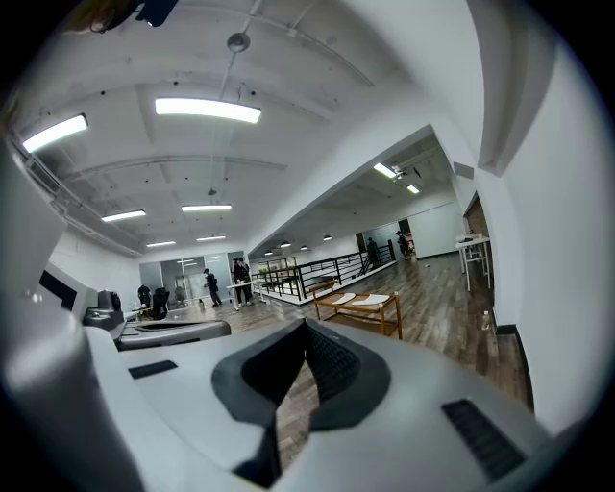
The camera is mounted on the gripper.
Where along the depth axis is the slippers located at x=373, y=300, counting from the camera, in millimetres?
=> 939 mm
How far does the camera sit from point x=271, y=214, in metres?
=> 4.315 m
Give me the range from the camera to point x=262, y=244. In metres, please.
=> 5.562 m
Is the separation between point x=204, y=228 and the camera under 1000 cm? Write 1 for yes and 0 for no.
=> 1
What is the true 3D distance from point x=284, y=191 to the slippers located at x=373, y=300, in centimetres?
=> 328.3 cm
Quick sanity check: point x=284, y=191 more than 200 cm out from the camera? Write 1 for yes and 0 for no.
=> 1
